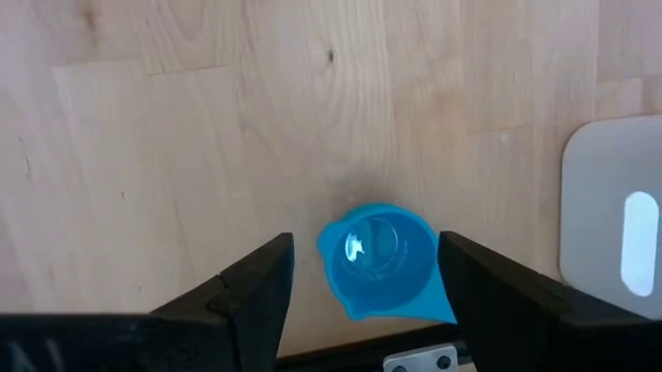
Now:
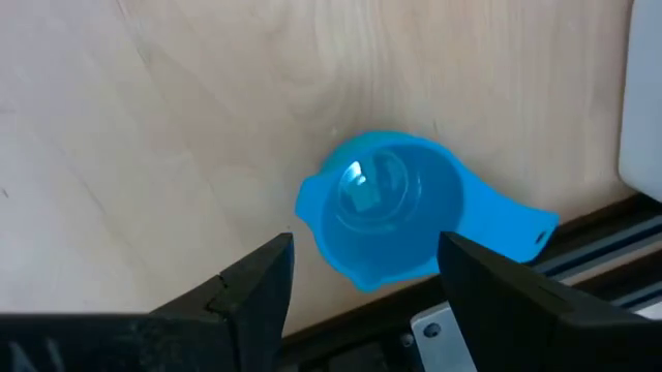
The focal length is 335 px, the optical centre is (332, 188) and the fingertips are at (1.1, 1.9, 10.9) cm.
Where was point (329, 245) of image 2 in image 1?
[335, 275]
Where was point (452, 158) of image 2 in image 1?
[431, 232]
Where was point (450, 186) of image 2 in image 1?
[427, 252]
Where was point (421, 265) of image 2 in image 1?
[401, 305]
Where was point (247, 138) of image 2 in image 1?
[292, 191]
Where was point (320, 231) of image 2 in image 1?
[330, 264]
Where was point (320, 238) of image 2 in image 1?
[329, 269]
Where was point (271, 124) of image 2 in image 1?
[310, 185]
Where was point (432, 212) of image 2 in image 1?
[413, 270]
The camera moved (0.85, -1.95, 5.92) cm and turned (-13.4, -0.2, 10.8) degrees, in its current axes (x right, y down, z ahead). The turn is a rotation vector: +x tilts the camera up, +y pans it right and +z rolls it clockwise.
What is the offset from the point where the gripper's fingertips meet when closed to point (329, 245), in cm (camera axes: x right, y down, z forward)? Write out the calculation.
In image 1: (335, 275)
Lens distortion: small
Without the rotation = (335, 275) rotated by (13.4, 0.2, -10.8) degrees = (345, 193)
Parallax in y = 193 - 245 = -52 px
Pixels from centre = 193 - 188 = 5 px
Depth = (focal length * move down - pixels from centre * move ahead) / parallax = (335 * (-1.95) - 5 * 5.92) / (-52) = (-653.25 - 29.6) / (-52) = -682.85 / (-52) = 13.1 cm
Right of the camera = (x - centre x) * depth / focal length = (329 - 332) * 13.1 / 335 = -0.1 cm
Down from the camera = (y - centre y) * depth / focal length = (245 - 188) * 13.1 / 335 = 2.2 cm
Offset = (right, down, depth) - fingertips = (-0.1, 2.2, 13.1) - (1.1, 1.9, 10.9) = (-1.2, 0.3, 2.2) cm
Would closing now pinch that exact spot? no
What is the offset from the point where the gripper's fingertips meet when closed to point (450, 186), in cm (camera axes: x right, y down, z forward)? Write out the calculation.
In image 1: (427, 252)
Lens distortion: small
Without the rotation = (427, 252) rotated by (13.4, 0.2, -10.8) degrees = (430, 155)
Parallax in y = 155 - 186 = -31 px
Pixels from centre = 155 - 188 = -33 px
Depth = (focal length * move down - pixels from centre * move ahead) / parallax = (335 * (-1.95) - (-33) * 5.92) / (-31) = (-653.25 - (-195.36)) / (-31) = -457.89 / (-31) = 14.8 cm
Right of the camera = (x - centre x) * depth / focal length = (450 - 332) * 14.8 / 335 = 5.2 cm
Down from the camera = (y - centre y) * depth / focal length = (186 - 188) * 14.8 / 335 = -0.1 cm
Offset = (right, down, depth) - fingertips = (5.2, -0.1, 14.8) - (1.1, 1.9, 10.9) = (4.1, -2.0, 3.9) cm
Would closing now pinch that exact spot? no
